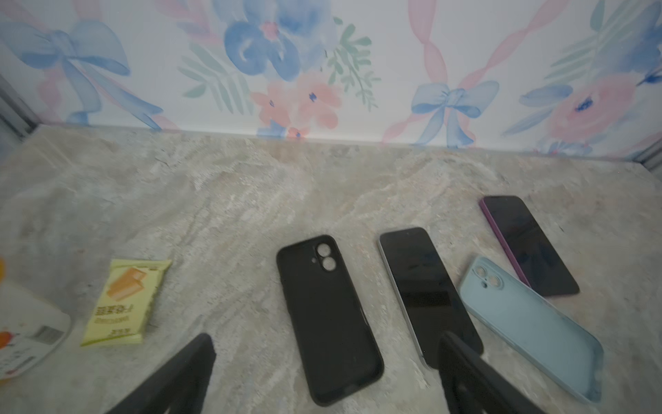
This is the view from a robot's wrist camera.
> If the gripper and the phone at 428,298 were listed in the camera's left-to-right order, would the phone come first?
no
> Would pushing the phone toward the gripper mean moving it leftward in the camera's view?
yes
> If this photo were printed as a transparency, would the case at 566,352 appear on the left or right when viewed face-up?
right
